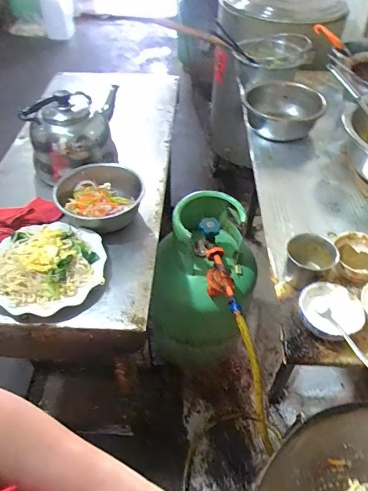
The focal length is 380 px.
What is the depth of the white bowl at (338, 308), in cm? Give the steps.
Edge pixels: (298, 311), (364, 311)
True span ≈ 11.9 cm
Span in pixels = 364 - 298 = 66 px
Distance = focal length * true span / span in pixels = 380 * 11.9 / 66 = 68.5 cm
